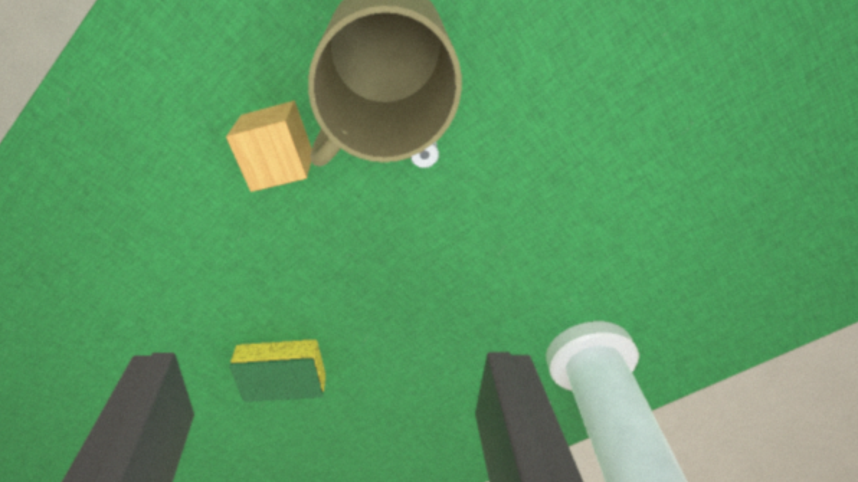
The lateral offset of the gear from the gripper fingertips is 5.8 cm right.
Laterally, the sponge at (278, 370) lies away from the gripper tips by 8.5 cm left.
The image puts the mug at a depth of 38.6 cm.
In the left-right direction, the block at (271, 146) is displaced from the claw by 6.2 cm left.
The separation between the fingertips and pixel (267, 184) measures 30.0 cm.
